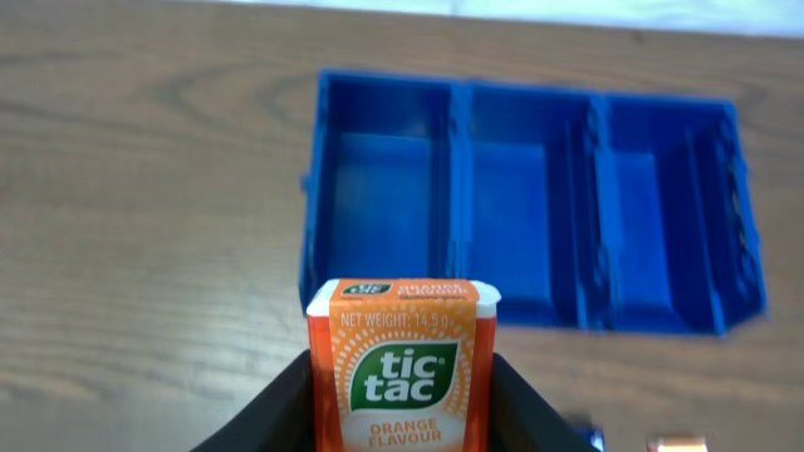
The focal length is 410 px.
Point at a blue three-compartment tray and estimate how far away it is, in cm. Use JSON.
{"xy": [528, 214], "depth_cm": 34.8}
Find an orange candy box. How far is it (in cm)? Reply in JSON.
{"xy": [402, 363], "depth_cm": 7.5}
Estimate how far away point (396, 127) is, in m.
0.342
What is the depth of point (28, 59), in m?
0.352
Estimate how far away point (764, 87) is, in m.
0.399
